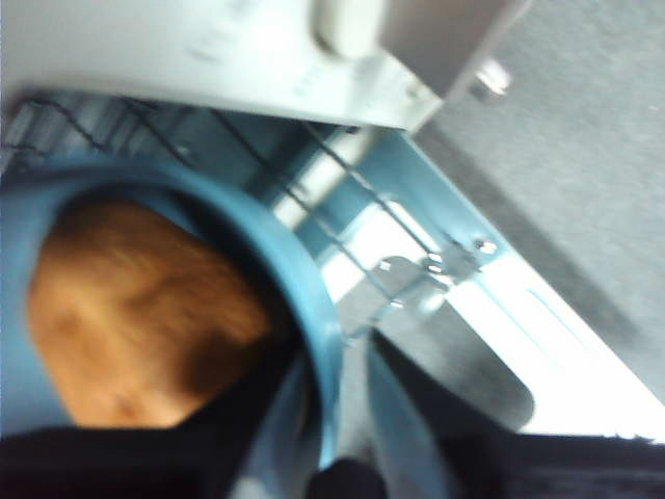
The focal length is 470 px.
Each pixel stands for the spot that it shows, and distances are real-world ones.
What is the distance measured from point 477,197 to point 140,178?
0.155 meters

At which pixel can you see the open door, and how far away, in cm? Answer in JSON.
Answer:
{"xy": [540, 344], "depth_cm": 18.6}

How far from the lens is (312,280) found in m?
0.131

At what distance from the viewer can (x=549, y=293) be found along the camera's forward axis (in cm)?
18.2

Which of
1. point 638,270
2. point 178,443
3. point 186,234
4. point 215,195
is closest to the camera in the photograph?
point 178,443

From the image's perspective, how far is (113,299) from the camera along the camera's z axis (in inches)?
4.82

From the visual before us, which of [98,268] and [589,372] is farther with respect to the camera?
[589,372]

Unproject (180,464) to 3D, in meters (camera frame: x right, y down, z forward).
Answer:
(-0.018, 0.024, 0.053)

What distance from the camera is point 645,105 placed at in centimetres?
19.4

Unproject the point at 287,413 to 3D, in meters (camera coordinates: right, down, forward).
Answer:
(-0.012, 0.036, 0.103)

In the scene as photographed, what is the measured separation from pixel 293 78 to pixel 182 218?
0.256ft

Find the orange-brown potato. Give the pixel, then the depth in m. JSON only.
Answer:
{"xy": [147, 323], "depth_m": 0.121}

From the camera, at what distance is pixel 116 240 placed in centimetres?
13.0

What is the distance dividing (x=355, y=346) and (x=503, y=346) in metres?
0.090

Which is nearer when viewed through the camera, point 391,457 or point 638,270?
point 391,457

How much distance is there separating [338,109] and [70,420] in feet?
0.453

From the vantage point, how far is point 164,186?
0.415ft

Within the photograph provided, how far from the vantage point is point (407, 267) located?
242 millimetres

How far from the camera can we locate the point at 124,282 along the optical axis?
12.5 centimetres
